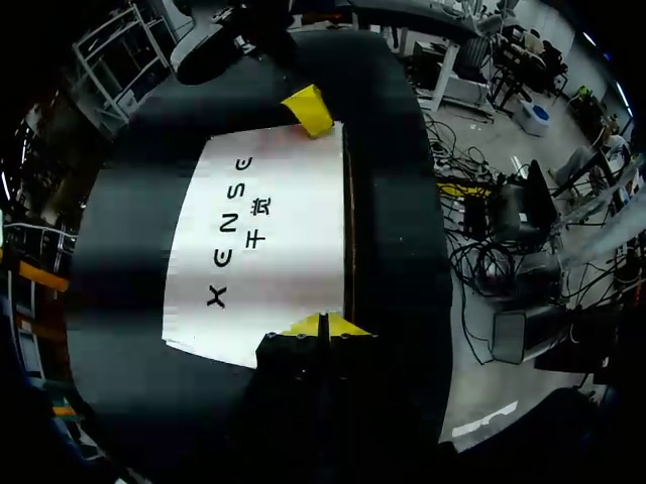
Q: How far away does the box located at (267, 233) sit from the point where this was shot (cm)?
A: roughly 13.5 centimetres
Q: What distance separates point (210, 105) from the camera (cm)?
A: roughly 27.1 centimetres
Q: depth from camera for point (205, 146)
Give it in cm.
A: roughly 17.8 centimetres
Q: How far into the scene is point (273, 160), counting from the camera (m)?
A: roughly 0.159 metres
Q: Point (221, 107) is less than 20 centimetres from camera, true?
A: no
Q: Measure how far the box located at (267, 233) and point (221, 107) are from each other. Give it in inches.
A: roughly 10.6 inches
